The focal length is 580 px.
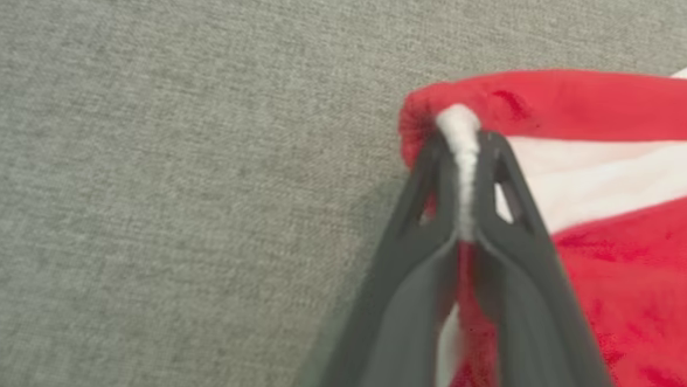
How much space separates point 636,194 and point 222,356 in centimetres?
10.4

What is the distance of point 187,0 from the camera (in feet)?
0.484

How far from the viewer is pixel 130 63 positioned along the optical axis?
13.8 centimetres

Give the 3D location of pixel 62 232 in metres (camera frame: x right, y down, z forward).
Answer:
(-0.053, 0.007, 0.122)

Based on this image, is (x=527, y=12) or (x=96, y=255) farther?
(x=527, y=12)

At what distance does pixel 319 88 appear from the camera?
143 millimetres

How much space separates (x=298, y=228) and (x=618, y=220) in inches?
3.08

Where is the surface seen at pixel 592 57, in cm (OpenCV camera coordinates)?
(7.6, -4.1, 16.4)

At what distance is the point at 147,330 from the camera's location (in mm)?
118

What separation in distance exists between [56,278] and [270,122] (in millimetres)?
51

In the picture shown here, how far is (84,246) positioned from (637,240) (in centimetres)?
12.3

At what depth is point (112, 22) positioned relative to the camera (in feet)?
0.464

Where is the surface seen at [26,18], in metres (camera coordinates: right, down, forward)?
(-0.071, -0.040, 0.138)

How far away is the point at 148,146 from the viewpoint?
131 millimetres

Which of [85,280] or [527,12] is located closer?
[85,280]

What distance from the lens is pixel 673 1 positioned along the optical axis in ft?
0.602

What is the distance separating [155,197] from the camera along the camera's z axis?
0.127 meters

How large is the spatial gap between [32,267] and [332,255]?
55 millimetres

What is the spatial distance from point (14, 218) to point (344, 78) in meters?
0.074

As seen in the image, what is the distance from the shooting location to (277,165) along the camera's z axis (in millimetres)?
134
